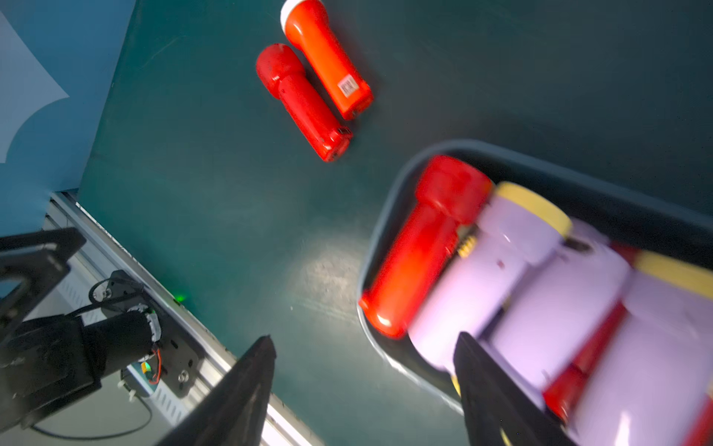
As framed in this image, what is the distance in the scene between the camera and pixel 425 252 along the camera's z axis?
0.171m

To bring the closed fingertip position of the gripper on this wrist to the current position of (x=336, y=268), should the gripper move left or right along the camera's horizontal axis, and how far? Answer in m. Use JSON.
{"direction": "left", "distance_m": 0.022}

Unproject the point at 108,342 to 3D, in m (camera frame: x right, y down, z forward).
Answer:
(-0.290, 0.143, 0.293)

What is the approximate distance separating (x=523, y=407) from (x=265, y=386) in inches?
3.16

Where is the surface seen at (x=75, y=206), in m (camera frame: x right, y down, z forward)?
(-0.468, -0.008, 0.417)

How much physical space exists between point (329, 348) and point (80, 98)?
50.5cm

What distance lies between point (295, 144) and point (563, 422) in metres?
0.309

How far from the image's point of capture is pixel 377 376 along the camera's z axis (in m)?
0.258

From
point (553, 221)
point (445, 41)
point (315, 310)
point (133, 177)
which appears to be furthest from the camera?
point (133, 177)

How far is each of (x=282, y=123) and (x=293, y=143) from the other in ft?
0.091

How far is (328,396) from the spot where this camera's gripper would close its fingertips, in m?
0.229

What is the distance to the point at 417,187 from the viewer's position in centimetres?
18.1

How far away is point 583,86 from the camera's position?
20.5cm

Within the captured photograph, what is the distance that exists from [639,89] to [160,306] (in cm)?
55.3

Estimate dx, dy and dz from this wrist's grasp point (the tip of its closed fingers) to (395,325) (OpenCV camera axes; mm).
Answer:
(28, 23, 80)

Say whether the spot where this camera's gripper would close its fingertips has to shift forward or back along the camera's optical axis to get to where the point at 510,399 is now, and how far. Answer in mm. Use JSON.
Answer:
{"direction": "back", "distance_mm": 31}

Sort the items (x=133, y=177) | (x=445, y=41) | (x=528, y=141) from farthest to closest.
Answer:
(x=133, y=177) > (x=445, y=41) > (x=528, y=141)

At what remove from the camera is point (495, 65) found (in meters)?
0.225

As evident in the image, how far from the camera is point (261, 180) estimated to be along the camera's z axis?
302 millimetres

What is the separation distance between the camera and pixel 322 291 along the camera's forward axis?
0.908 feet

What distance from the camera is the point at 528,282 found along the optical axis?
0.161m

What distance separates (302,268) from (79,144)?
1.437ft

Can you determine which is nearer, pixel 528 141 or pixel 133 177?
pixel 528 141

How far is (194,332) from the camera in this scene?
32.7 centimetres

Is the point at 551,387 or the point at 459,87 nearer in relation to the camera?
the point at 551,387

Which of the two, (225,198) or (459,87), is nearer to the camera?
(459,87)

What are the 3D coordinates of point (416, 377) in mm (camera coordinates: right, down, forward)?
(43, 108, 175)
